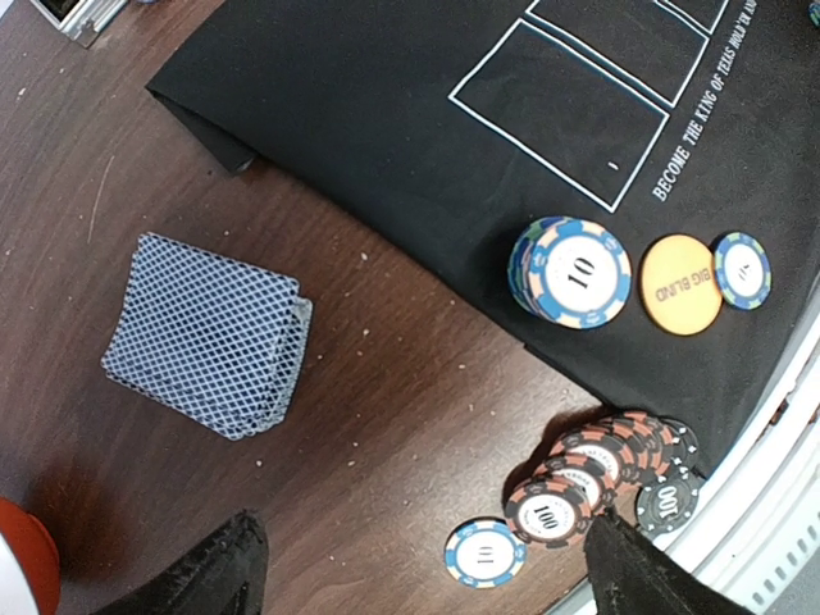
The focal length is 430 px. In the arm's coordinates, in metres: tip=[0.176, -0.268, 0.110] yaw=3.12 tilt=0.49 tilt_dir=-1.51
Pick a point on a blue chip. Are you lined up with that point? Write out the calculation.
Blue chip: pixel (579, 272)
Where the gripper would land: (438, 444)
Error right in the image: about 0.053 m
Error up in the image: about 0.072 m
Image right, in the arm's axes = (cos(yaw), sin(yaw)) = (cos(3.12), sin(3.12)) = (-1.000, 0.022)
Image up, in the arm's axes = (-sin(yaw), cos(yaw)) = (-0.022, -1.000)
Move = error right * image right + error up * image up = 0.053 * (-1.000, 0.022) + 0.072 * (-0.022, -1.000) = (-0.055, -0.071) m
New position = tip + move = (0.176, -0.268) + (-0.055, -0.071) = (0.121, -0.339) m
Length of the move = sqrt((-0.055)^2 + (-0.071)^2) = 0.090 m
Lined up (within 0.02 m)? 0.090 >= 0.02, so no
